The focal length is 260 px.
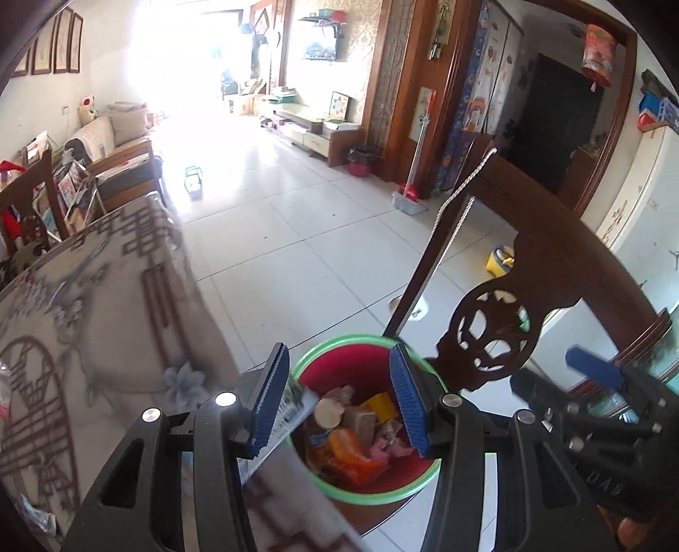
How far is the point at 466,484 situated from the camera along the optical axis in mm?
42

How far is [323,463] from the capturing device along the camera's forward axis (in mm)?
344

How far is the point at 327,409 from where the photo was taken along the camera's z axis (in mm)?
386

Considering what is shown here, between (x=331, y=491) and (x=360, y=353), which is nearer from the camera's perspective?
(x=331, y=491)

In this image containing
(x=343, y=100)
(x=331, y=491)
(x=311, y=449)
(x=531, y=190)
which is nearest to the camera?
(x=331, y=491)

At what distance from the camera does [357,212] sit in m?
1.815

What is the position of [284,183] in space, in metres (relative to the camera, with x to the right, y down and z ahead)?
(-0.449, -0.842, 2.001)

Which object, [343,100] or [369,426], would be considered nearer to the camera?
[369,426]

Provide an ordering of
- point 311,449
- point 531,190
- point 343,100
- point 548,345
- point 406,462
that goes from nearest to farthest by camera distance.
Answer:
point 531,190 < point 406,462 < point 311,449 < point 548,345 < point 343,100

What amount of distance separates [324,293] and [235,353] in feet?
1.700

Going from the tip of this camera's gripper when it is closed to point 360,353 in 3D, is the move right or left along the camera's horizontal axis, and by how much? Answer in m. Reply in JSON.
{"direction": "right", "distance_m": 0.032}

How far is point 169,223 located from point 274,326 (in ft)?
2.538

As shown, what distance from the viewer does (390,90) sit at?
1.703 metres

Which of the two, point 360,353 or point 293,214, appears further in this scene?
point 293,214

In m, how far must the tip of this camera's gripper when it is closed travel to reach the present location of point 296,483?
0.163

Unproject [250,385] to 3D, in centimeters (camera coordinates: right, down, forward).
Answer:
(-3.1, 3.5, 8.2)

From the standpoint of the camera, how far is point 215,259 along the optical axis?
135.0 cm

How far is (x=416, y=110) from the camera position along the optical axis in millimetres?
1670

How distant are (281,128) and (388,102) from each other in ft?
4.825

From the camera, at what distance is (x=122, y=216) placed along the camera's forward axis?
0.400m

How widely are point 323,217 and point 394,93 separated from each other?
1.258 m

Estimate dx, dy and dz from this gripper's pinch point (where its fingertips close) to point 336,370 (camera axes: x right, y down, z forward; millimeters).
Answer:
(-4, 99, 271)

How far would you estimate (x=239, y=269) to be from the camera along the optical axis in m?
1.323

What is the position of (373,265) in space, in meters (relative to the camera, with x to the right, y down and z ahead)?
(0.192, -0.118, 1.462)

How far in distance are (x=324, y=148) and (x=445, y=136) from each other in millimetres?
1126

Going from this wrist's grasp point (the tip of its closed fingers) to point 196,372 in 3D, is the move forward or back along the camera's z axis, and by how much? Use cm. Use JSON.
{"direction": "forward", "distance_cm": 10.9}

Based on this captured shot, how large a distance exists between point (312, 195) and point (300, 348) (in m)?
1.261
